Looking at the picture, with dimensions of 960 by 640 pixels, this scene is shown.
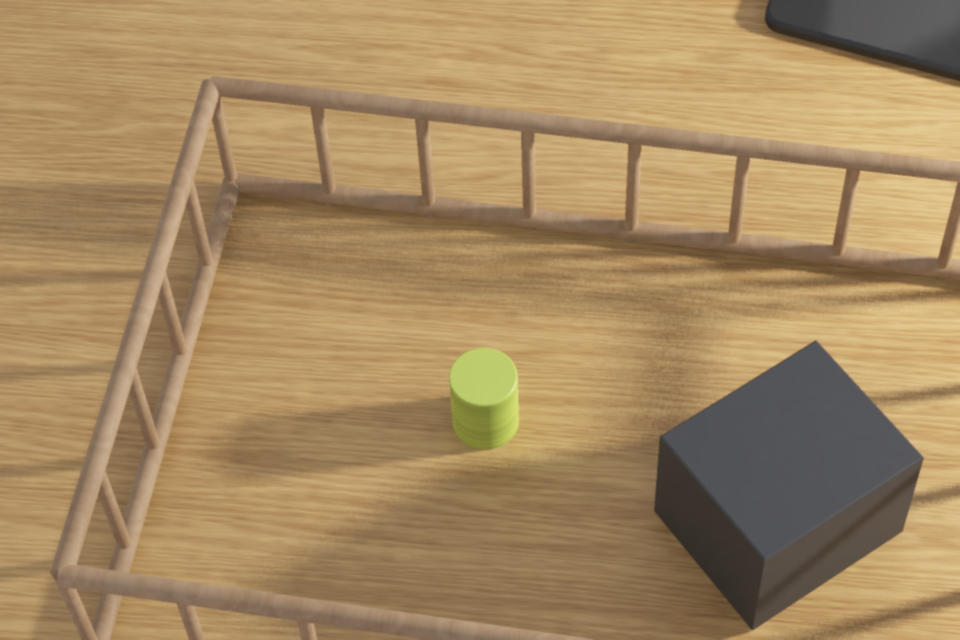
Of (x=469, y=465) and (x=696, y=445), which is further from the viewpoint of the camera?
(x=469, y=465)

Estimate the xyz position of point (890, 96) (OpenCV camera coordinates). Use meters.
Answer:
(0.201, -0.109, 1.050)

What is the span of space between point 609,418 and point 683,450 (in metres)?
0.090

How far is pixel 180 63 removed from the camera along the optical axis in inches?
42.35

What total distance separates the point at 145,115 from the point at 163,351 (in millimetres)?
140

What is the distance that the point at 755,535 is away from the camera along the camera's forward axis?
0.848 m

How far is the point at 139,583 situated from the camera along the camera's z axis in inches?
32.52

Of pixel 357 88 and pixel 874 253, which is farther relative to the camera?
pixel 357 88

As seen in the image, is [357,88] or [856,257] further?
[357,88]

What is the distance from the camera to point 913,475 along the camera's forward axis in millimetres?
874

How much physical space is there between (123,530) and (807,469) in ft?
0.940

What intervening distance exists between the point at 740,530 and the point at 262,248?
0.287 metres

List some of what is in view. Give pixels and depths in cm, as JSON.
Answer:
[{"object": "box", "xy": [785, 483], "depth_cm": 86.0}]

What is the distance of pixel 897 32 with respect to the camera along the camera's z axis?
106.1cm

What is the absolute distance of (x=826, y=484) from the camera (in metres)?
0.859

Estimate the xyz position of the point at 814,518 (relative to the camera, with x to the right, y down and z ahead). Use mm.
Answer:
(133, 79, 851)

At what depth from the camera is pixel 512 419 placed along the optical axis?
0.939 metres

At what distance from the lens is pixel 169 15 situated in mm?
1093
